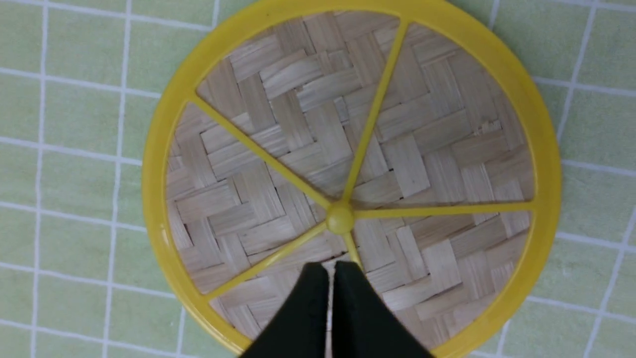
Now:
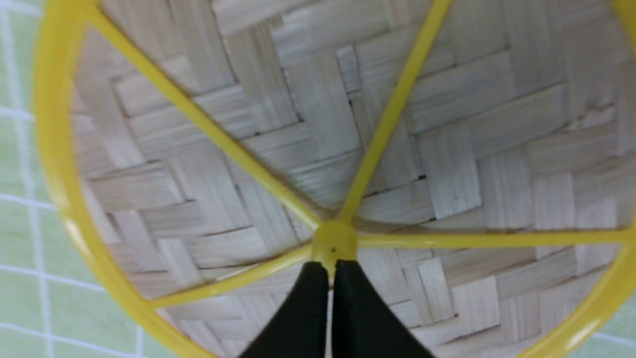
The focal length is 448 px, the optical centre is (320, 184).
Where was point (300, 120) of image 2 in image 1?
[314, 141]
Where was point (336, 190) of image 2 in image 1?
[338, 183]
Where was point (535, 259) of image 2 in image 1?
[475, 225]
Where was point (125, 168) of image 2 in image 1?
[202, 188]
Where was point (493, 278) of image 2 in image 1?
[448, 241]
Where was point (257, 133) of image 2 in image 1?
[289, 151]
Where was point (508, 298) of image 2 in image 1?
[463, 258]
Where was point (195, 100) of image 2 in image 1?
[251, 137]
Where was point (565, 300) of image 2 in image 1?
[503, 258]
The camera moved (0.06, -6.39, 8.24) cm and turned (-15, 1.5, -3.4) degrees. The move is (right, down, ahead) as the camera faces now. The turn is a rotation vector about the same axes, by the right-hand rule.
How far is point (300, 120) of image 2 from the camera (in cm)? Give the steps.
In image 1: (314, 141)
Lens distortion: small
Corrected for the turn = (314, 141) rotated by (15, -1.5, 3.4) degrees = (308, 16)
Disparity in y = 16 − 120 = -104 px
Pixels from centre = 16 − 184 = -168 px
Depth = (focal length × move down − pixels from centre × move ahead) ÷ disparity = (448 × (-6.39) − (-168) × 8.24) ÷ (-104) = (-2862.72 − (-1384.32)) ÷ (-104) = -1478.4 ÷ (-104) = 14.2 cm
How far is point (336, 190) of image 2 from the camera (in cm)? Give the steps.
In image 1: (338, 183)
Lens distortion: small
Corrected for the turn = (338, 183) rotated by (15, -1.5, 3.4) degrees = (330, 64)
Disparity in y = 64 − 190 = -126 px
Pixels from centre = 64 − 184 = -120 px
Depth = (focal length × move down − pixels from centre × move ahead) ÷ disparity = (448 × (-6.39) − (-120) × 8.24) ÷ (-126) = (-2862.72 − (-988.8)) ÷ (-126) = -1873.92 ÷ (-126) = 14.9 cm
